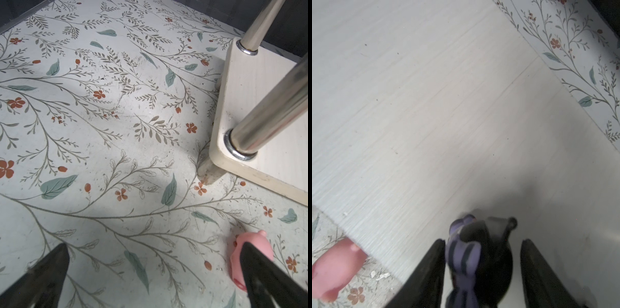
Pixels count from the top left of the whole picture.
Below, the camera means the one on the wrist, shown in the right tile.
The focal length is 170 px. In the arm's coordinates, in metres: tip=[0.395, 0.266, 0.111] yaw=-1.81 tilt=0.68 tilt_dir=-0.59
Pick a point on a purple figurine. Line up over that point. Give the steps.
Purple figurine: at (462, 256)
Spot straight below the gripper: (482, 248)
Gap right in the picture ≈ -0.015 m
Gap up in the picture ≈ 0.006 m (as if seen from straight overhead; perspective puts the point's pixel below the landing spot)
Picture right, in the arm's axes = (cos(yaw), sin(yaw)) = (cos(-1.81), sin(-1.81)) = (-0.237, -0.972)
Picture up, in the arm's axes = (-sin(yaw), cos(yaw)) = (0.972, -0.237)
Move = gap right × picture right + gap up × picture up = -0.015 × (-0.237, -0.972) + 0.006 × (0.972, -0.237) = (0.009, 0.013) m
Target = tip + move = (0.395, 0.266) + (0.009, 0.013) = (0.404, 0.279) m
Distance to move = √(0.009² + 0.013²) = 0.016 m
Already lined up (within 0.02 m)? 0.016 < 0.02, so yes
